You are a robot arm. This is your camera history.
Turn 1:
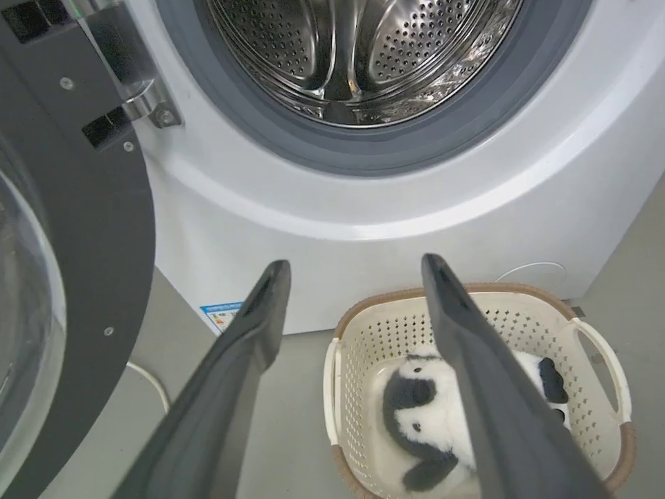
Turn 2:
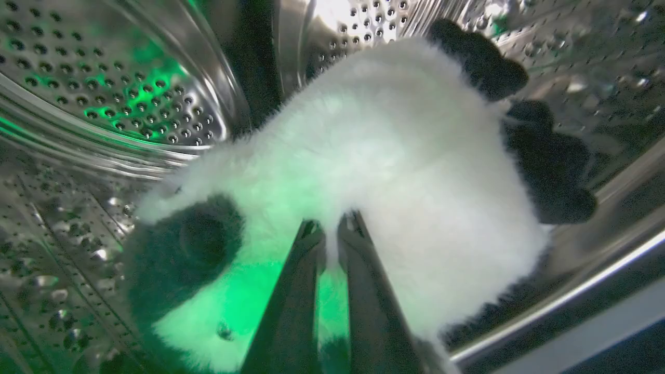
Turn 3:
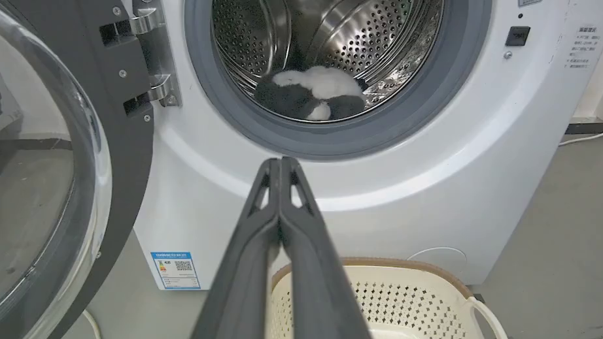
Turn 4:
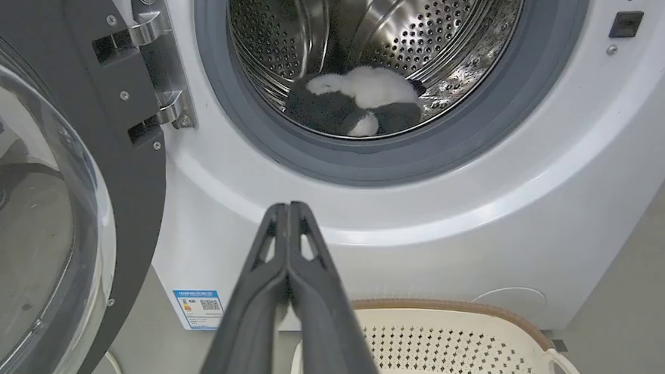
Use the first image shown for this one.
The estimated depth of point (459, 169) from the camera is 35.9 centimeters.
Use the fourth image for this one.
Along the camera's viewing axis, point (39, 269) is 27.1 centimeters out.
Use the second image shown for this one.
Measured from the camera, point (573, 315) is 8.9 centimeters away.
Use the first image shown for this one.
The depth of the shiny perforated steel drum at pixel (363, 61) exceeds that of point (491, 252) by 16.4 centimeters.
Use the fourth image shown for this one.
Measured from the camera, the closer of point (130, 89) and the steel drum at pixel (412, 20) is point (130, 89).
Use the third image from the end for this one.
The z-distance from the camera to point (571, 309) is 9.0 centimeters.
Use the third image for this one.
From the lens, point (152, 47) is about 33.9 centimeters away.
